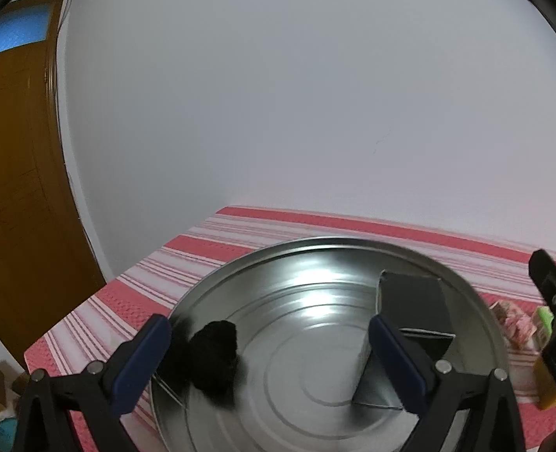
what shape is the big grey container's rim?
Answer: round, seen as an oval
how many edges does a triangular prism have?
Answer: A triangular prism has 9 edges.
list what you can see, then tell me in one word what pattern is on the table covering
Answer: Striped
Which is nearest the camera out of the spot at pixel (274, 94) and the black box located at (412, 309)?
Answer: black box located at (412, 309)
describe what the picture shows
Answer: A large grey round container with two dark objects in it sits on a striped cloth, with black gripper parts at the lower edge and right side and a few colourful items at the right.
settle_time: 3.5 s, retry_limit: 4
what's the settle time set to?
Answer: 3.5 s
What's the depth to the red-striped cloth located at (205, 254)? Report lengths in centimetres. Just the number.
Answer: 37.4
